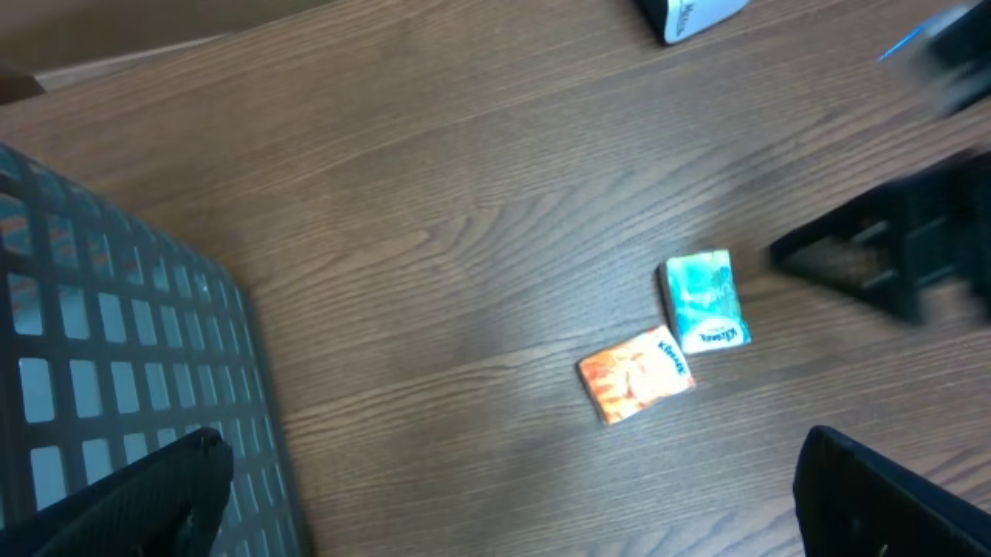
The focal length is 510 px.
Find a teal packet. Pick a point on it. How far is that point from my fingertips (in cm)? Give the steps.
Where the fingertips would meet: at (492, 458), depth ≈ 9.5 cm
Teal packet: at (706, 322), depth ≈ 37.6 cm
Forward = object depth − fingertip depth = 37.6 − 9.5 = 28.1 cm
Right of the fingertips ≈ 15.8 cm
Down from the fingertips ≈ -0.2 cm
Straight-line distance = √(forward² + right² + down²) = √(28.1² + 15.8² + (-0.2)²) = 32.2 cm
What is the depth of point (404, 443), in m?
0.412
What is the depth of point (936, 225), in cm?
20.3
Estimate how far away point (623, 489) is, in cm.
39.1
